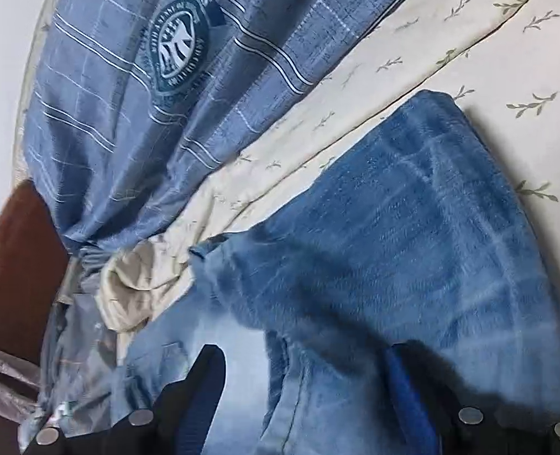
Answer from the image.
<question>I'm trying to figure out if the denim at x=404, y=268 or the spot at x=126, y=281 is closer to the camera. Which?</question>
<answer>The denim at x=404, y=268 is closest.</answer>
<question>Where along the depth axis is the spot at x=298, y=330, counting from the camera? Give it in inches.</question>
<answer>I'd estimate 5.4 inches.</answer>
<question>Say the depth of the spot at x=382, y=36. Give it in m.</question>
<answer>Close to 0.248 meters.</answer>
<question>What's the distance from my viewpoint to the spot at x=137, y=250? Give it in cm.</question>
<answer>About 52.7 centimeters.</answer>
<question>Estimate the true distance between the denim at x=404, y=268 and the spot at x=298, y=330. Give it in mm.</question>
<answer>Approximately 51 millimeters.</answer>
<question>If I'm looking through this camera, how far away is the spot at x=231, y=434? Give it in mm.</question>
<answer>About 184 millimeters from the camera.</answer>
